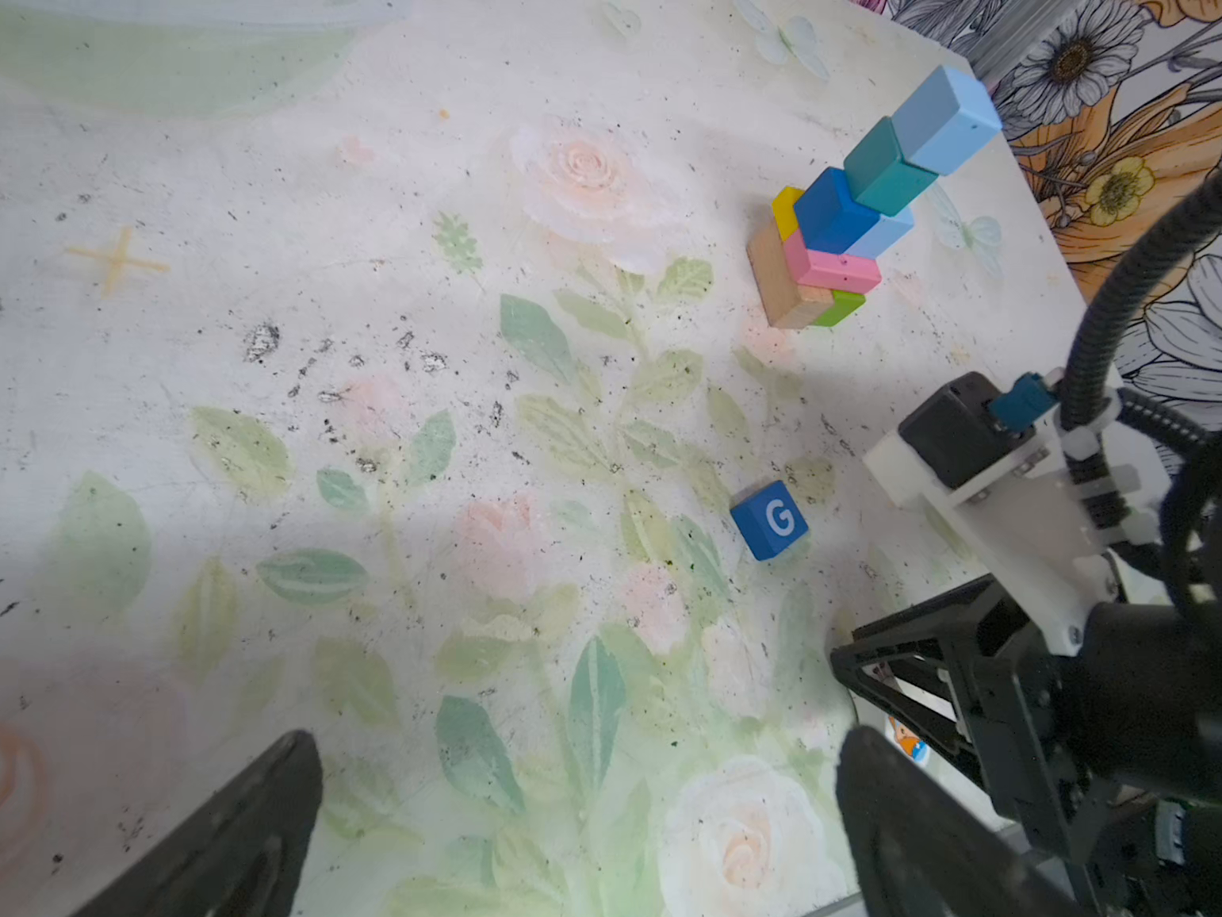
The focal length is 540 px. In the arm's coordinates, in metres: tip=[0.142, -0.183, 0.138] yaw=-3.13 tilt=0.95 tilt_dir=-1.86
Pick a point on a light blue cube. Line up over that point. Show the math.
Light blue cube: at (948, 124)
Where the gripper would land: (445, 740)
Gap right in the picture ≈ 0.188 m
Gap up in the picture ≈ 0.248 m
Picture right, in the arm's axes = (cos(yaw), sin(yaw)) = (cos(-3.13), sin(-3.13)) = (-1.000, -0.012)
Picture up, in the arm's axes = (-sin(yaw), cos(yaw)) = (0.012, -1.000)
Move = gap right × picture right + gap up × picture up = 0.188 × (-1.000, -0.012) + 0.248 × (0.012, -1.000) = (-0.185, -0.250) m
Target = tip + move = (0.142, -0.183) + (-0.185, -0.250) = (-0.043, -0.433) m
Distance to move = √((-0.185)² + (-0.250)²) = 0.311 m
Lined up already (within 0.02 m)? 0.311 ≥ 0.02, so no
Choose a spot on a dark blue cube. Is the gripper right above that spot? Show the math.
Dark blue cube: at (768, 517)
Where the gripper would land: (445, 740)
Gap right in the picture ≈ 0.152 m
Gap up in the picture ≈ 0.095 m
Picture right, in the arm's axes = (cos(yaw), sin(yaw)) = (cos(-3.13), sin(-3.13)) = (-1.000, -0.012)
Picture up, in the arm's axes = (-sin(yaw), cos(yaw)) = (0.012, -1.000)
Move = gap right × picture right + gap up × picture up = 0.152 × (-1.000, -0.012) + 0.095 × (0.012, -1.000) = (-0.151, -0.097) m
Target = tip + move = (0.142, -0.183) + (-0.151, -0.097) = (-0.009, -0.280) m
Distance to move = √((-0.151)² + (-0.097)²) = 0.179 m
Lined up (within 0.02 m)? 0.179 ≥ 0.02, so no
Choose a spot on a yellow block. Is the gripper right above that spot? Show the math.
Yellow block: at (789, 196)
Where the gripper would land: (445, 740)
Gap right in the picture ≈ 0.174 m
Gap up in the picture ≈ 0.284 m
Picture right, in the arm's axes = (cos(yaw), sin(yaw)) = (cos(-3.13), sin(-3.13)) = (-1.000, -0.012)
Picture up, in the arm's axes = (-sin(yaw), cos(yaw)) = (0.012, -1.000)
Move = gap right × picture right + gap up × picture up = 0.174 × (-1.000, -0.012) + 0.284 × (0.012, -1.000) = (-0.171, -0.286) m
Target = tip + move = (0.142, -0.183) + (-0.171, -0.286) = (-0.029, -0.469) m
Distance to move = √((-0.171)² + (-0.286)²) = 0.333 m
Lined up (within 0.02 m)? 0.333 ≥ 0.02, so no
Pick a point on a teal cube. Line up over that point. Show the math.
Teal cube: at (884, 180)
Where the gripper would land: (445, 740)
Gap right in the picture ≈ 0.188 m
Gap up in the picture ≈ 0.250 m
Picture right, in the arm's axes = (cos(yaw), sin(yaw)) = (cos(-3.13), sin(-3.13)) = (-1.000, -0.012)
Picture up, in the arm's axes = (-sin(yaw), cos(yaw)) = (0.012, -1.000)
Move = gap right × picture right + gap up × picture up = 0.188 × (-1.000, -0.012) + 0.250 × (0.012, -1.000) = (-0.185, -0.252) m
Target = tip + move = (0.142, -0.183) + (-0.185, -0.252) = (-0.043, -0.435) m
Distance to move = √((-0.185)² + (-0.252)²) = 0.313 m
Lined up already (within 0.02 m)? 0.313 ≥ 0.02, so no
